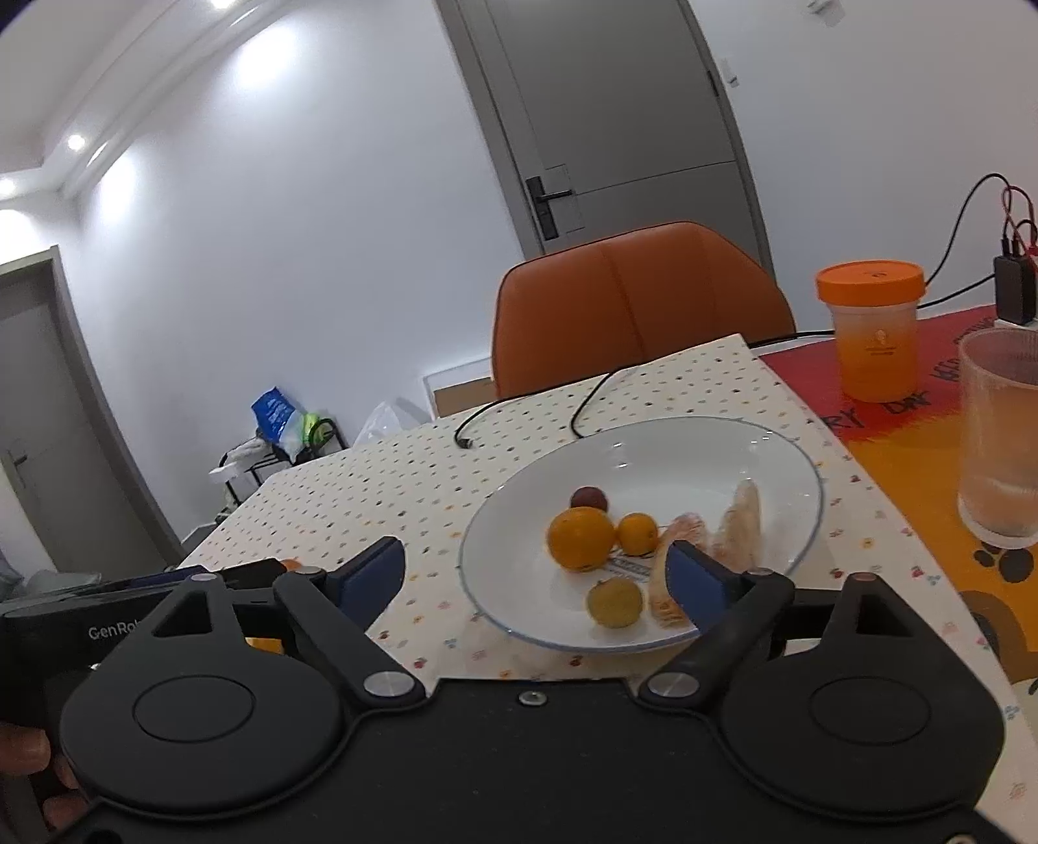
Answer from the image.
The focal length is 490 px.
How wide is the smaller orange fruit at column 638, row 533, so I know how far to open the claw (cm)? Roughly 2.4 centimeters.
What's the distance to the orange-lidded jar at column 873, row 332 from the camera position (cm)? Roughly 30.6 centimeters.
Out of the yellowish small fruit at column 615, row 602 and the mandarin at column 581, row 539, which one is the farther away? The mandarin.
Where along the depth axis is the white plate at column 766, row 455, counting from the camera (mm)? Roughly 270 millimeters.
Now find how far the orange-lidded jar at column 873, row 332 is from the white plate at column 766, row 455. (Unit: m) Roughly 0.159 meters.
